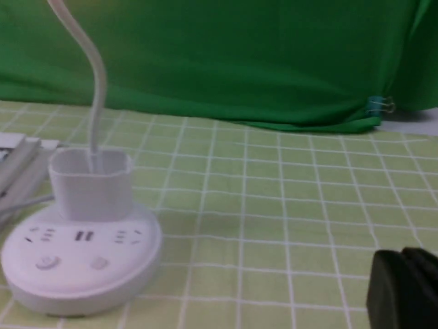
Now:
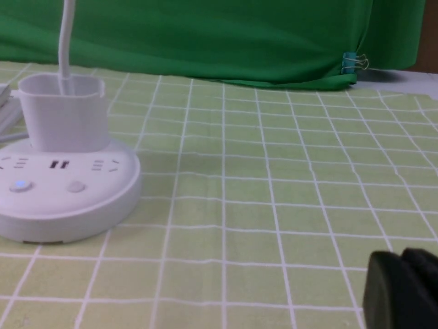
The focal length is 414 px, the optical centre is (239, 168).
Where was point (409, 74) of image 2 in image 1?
[436, 112]
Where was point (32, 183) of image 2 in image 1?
[57, 259]
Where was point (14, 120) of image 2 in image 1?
[43, 176]
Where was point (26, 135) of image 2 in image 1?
[55, 196]
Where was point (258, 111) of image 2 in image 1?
[279, 159]
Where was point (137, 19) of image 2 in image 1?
[163, 65]
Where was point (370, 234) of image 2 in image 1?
hidden
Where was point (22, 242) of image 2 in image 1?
[45, 315]
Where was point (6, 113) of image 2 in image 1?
[36, 167]
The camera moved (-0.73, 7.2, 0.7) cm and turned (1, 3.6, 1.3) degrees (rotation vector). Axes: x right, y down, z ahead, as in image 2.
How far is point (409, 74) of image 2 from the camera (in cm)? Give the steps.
Match in image 1: (436, 112)
Lens distortion: small
With the camera's turn undone = (436, 112) rotated by (-1, -3.6, -1.3) degrees = (403, 117)
Disparity in y = 117 - 74 = 43 px
Pixels from centre = 117 - 168 = -51 px
Depth = (focal length * move down - pixels from centre * move ahead) / disparity = (414 * 7.2 - (-51) * 0.7) / 43 = (2980.8 - (-35.7)) / 43 = 3016.5 / 43 = 70.2 cm
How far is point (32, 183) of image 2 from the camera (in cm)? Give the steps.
Match in image 1: (57, 259)
Lens distortion: small
With the camera's turn undone = (57, 259) rotated by (-1, -3.6, -1.3) degrees = (26, 274)
Disparity in y = 274 - 183 = 91 px
Pixels from centre = 274 - 168 = 106 px
Depth = (focal length * move down - pixels from centre * move ahead) / disparity = (414 * 7.2 - 106 * 0.7) / 91 = (2980.8 - 74.2) / 91 = 2906.6 / 91 = 31.9 cm
